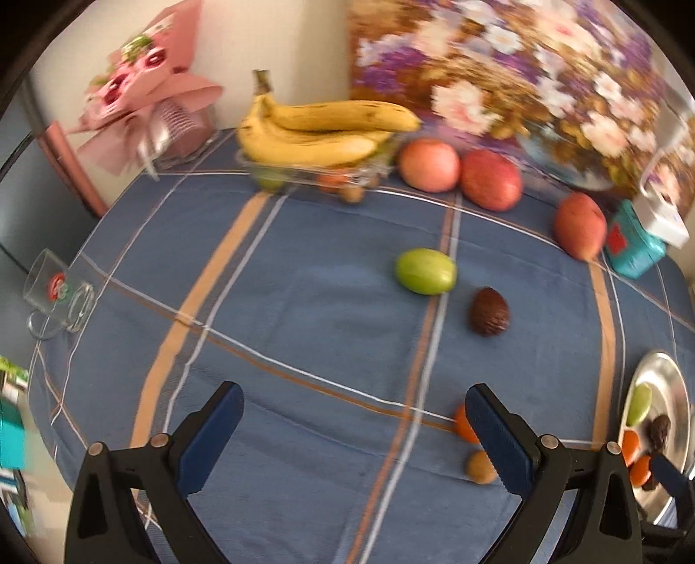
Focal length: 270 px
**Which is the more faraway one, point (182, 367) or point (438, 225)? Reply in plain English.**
From the camera's viewpoint, the farther of point (182, 367) and point (438, 225) is point (438, 225).

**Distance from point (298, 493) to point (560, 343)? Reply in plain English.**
Measured in 3D, the distance from point (560, 343) to point (298, 493) is 25.7 cm.

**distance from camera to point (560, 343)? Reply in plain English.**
Relative to the camera, point (560, 343) sits at a depth of 19.1 cm.

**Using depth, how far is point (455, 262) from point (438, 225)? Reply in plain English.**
A string stretched from point (455, 262) to point (438, 225) would measure 4.9 cm.

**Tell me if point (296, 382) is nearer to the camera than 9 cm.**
nope

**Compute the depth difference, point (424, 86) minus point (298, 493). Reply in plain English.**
The difference in camera distance, point (424, 86) minus point (298, 493), is 7.6 cm.

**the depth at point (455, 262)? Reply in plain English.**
Judging by eye, point (455, 262) is 23.4 cm from the camera.

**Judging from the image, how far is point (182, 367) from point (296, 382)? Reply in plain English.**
The distance of point (182, 367) from point (296, 382) is about 11.1 cm.

